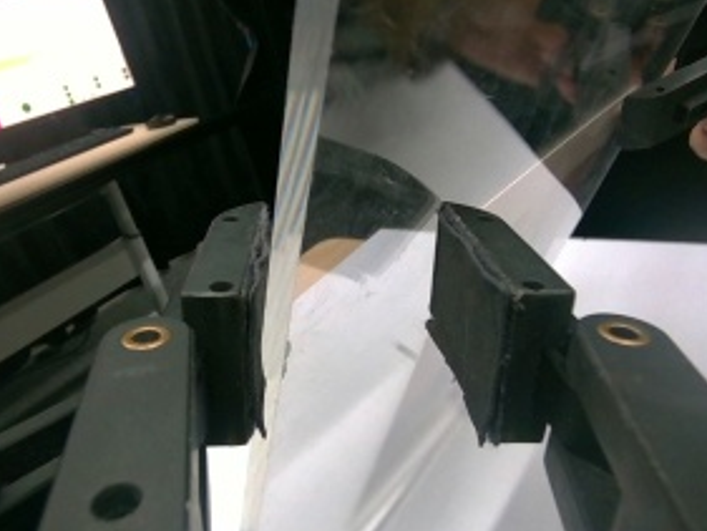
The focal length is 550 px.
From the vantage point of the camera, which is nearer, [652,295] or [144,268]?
[652,295]

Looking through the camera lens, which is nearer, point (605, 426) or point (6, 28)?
point (605, 426)

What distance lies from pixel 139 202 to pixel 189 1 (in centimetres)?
86.2

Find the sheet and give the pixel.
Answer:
(391, 122)

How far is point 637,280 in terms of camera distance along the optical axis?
497mm

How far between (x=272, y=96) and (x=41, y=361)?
1354 mm

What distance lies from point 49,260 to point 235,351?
82.55 inches

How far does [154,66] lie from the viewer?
210.3 cm

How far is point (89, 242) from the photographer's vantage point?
194.9 centimetres

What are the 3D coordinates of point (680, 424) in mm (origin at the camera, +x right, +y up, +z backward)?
(37, -18, -63)

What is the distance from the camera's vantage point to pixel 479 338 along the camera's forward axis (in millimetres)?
94

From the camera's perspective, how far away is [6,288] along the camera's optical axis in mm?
1776

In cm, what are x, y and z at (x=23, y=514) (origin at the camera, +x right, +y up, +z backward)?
(-3.7, -2.8, -5.8)

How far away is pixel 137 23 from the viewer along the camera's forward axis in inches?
78.08

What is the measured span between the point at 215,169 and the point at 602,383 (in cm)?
272.4

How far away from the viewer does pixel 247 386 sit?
8.5 cm

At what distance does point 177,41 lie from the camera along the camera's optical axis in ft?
7.101

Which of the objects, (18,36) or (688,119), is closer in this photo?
(688,119)
